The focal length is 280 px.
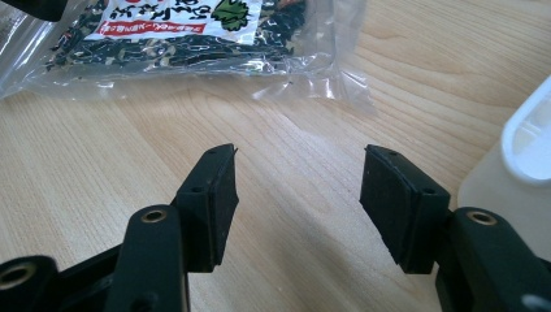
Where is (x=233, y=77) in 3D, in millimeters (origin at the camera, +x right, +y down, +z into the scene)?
(-28, -52, 186)

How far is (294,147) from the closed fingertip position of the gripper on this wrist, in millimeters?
45

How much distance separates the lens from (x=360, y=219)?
133mm

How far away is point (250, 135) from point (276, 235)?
0.194 feet

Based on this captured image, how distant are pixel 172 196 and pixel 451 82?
0.175 meters

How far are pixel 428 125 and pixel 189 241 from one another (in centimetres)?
14.1

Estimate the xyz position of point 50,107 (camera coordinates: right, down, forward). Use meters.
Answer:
(-0.148, -0.032, 0.185)

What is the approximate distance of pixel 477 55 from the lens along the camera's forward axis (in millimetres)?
180

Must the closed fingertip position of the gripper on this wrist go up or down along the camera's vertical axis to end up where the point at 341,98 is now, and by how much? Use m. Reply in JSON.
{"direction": "up", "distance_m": 0.041}

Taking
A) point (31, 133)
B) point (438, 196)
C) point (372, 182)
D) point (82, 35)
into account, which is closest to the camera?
point (438, 196)

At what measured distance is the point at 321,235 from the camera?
13.1 cm

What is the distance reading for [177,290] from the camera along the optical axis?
0.048 meters

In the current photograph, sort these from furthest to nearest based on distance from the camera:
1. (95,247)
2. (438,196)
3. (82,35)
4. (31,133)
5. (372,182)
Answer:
(82,35) > (31,133) > (95,247) > (372,182) > (438,196)

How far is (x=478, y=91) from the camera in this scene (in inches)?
6.52

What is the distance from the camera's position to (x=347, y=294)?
119 millimetres

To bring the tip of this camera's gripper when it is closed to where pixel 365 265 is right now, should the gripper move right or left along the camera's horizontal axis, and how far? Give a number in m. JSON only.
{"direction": "right", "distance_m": 0.031}

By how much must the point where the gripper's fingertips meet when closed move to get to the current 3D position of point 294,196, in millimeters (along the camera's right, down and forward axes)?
(1, 14, 29)

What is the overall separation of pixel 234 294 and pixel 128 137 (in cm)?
11.0

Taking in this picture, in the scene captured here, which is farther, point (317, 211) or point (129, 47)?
point (129, 47)

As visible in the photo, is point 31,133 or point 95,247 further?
point 31,133

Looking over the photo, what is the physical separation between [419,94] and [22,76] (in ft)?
0.884

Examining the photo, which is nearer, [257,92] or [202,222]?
[202,222]

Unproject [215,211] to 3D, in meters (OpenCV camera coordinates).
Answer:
(-0.016, 0.014, 0.074)

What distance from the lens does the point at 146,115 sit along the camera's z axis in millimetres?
175

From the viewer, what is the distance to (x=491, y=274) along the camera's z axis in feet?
0.167

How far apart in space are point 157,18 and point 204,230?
0.183 m

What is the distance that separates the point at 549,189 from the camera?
0.081m
